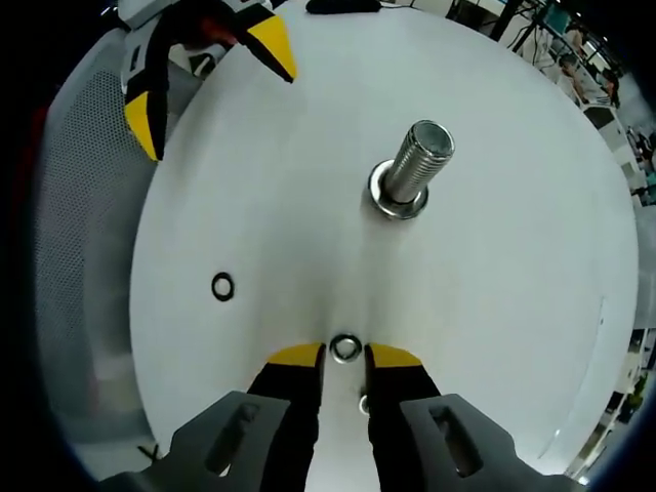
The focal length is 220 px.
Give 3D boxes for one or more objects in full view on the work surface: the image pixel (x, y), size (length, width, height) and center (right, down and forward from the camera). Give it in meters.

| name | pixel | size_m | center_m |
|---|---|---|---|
| silver metal bolt | [398, 187] | [0.035, 0.026, 0.068] | [0.036, -0.032, 0.098] |

